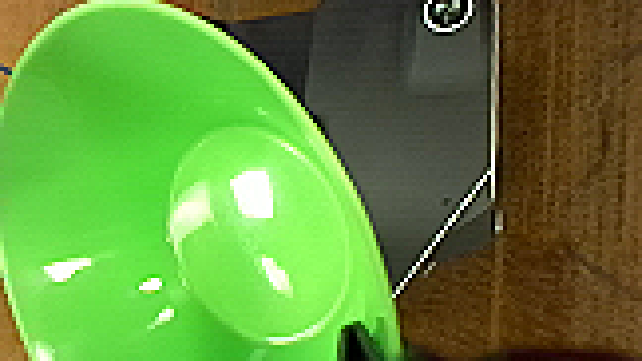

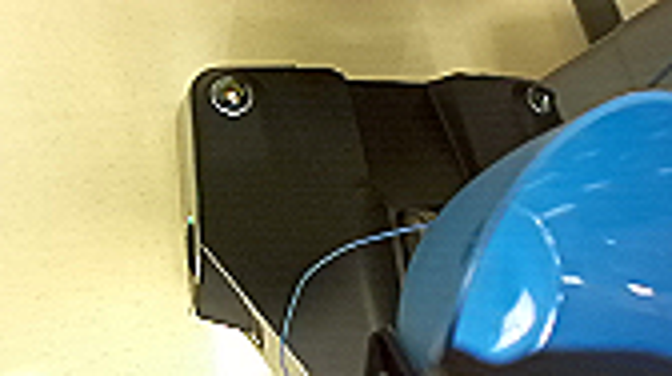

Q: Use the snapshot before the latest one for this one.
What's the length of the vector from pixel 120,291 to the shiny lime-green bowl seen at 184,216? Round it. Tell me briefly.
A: Roughly 5 cm.
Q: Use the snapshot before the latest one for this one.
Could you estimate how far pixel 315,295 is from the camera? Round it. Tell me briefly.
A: That's 16 cm.
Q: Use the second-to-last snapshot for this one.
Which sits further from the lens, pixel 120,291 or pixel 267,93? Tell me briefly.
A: Pixel 120,291.
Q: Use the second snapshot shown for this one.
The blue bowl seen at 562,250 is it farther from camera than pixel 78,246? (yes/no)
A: no
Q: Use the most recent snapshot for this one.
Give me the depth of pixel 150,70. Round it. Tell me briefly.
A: Its depth is about 76 cm.
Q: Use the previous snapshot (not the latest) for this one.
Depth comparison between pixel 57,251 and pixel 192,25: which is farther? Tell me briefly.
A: It would be pixel 57,251.
